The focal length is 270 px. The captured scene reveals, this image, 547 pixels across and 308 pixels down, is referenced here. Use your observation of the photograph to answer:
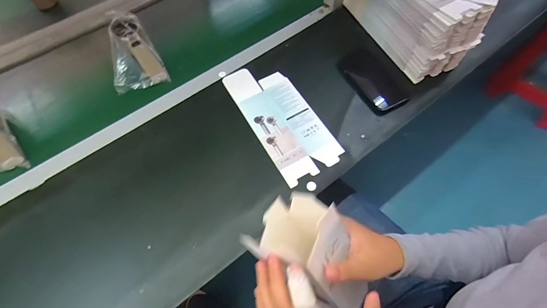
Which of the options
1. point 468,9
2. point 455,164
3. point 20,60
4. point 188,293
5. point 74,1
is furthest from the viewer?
point 455,164

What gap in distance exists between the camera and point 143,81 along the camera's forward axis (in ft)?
1.83

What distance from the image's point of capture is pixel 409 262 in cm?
31.7

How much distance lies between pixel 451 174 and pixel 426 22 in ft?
4.70

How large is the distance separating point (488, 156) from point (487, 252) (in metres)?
1.53

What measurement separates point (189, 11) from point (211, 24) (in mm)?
107

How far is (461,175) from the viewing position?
160.2cm

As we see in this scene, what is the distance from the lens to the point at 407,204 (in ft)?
5.54

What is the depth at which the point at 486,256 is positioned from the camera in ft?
1.09

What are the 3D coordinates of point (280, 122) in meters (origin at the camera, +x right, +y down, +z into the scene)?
(0.012, -0.057, 0.496)

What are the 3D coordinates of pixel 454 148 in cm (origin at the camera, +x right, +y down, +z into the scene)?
(98.6, -2.8, 146.8)

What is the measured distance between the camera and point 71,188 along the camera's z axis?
0.47m

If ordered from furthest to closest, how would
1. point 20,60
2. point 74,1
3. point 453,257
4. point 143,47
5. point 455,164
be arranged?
1. point 455,164
2. point 74,1
3. point 20,60
4. point 143,47
5. point 453,257

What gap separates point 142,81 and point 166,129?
13.4cm

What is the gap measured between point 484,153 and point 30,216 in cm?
192.6

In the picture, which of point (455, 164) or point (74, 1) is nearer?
point (74, 1)

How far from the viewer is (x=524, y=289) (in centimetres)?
22.2

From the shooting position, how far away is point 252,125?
497 millimetres

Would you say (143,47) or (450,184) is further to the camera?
(450,184)

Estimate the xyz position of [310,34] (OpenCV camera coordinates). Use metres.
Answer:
(0.080, -0.259, 0.589)

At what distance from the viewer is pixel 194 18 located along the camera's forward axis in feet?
4.03

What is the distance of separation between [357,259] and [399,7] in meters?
0.45

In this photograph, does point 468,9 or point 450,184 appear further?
point 450,184
